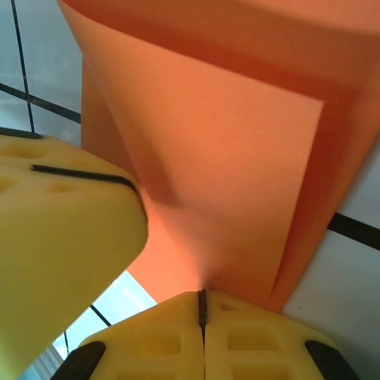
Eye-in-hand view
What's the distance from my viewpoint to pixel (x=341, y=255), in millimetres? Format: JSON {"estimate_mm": 60}
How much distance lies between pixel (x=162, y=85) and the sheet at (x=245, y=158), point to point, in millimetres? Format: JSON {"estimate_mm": 27}
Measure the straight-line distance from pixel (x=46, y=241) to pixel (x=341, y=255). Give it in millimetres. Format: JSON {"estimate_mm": 55}
